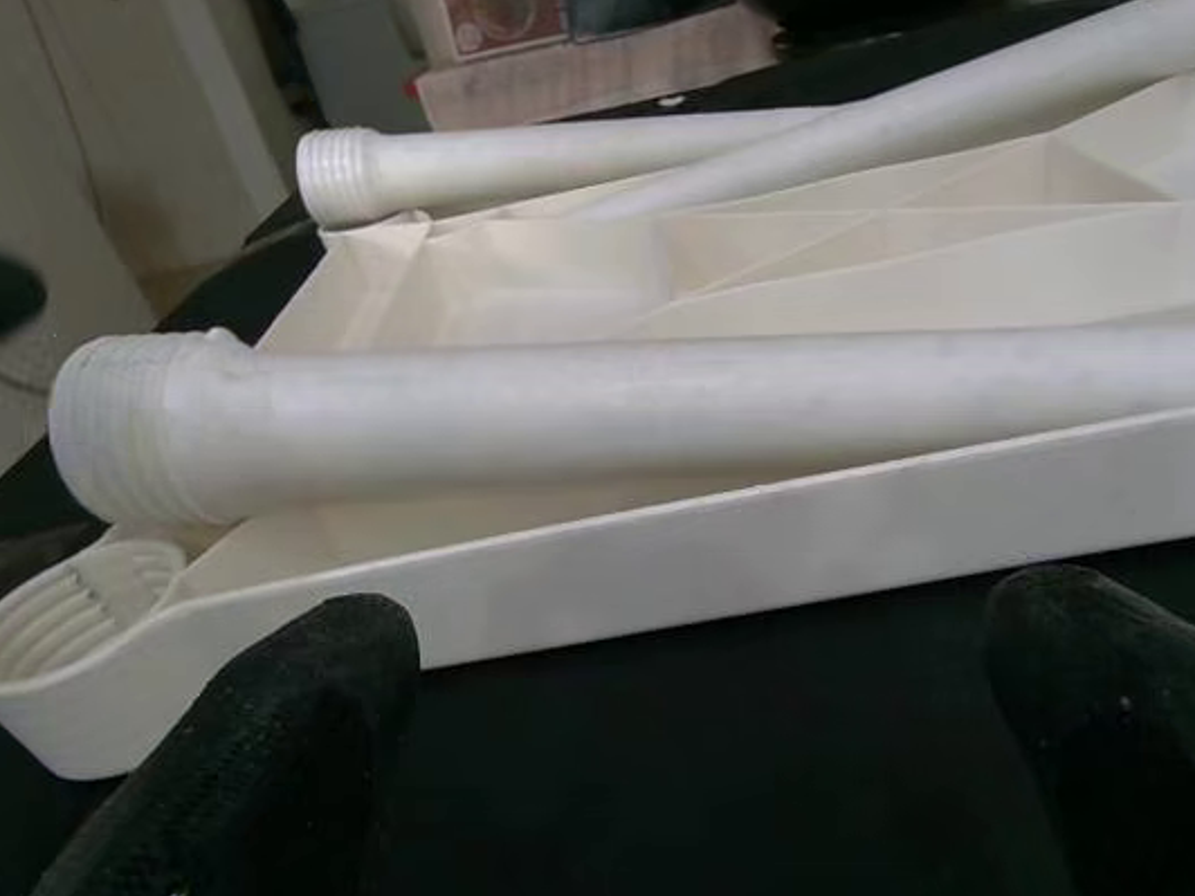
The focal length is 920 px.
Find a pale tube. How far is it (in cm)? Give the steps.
Position in the image: (178, 427)
Opposite edges: (52, 428), (1110, 419)
Size in pixels = √((1110 − 52)² + (428 − 419)²) = 1058 px
Physical size ≈ 24.3 cm
Depth = focal length × physical size ÷ size in pixels = 920 × 24.3 ÷ 1058 = 21.1 cm
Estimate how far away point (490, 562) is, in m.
0.215
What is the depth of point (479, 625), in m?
0.225
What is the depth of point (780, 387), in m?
0.208
